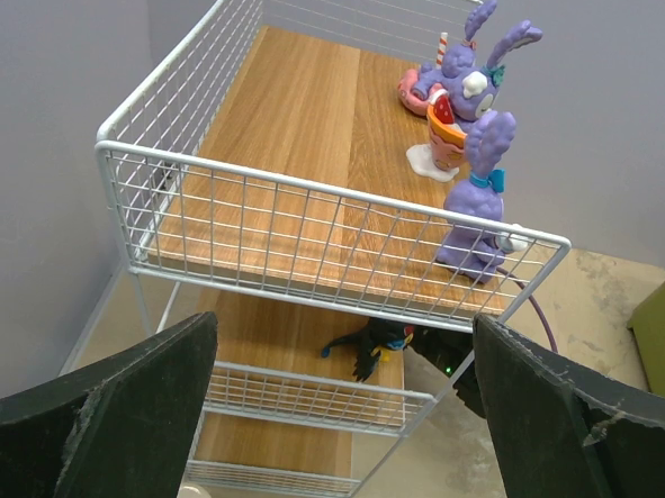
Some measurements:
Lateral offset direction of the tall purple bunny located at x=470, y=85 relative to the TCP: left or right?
right

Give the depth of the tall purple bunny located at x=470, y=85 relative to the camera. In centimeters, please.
25.7

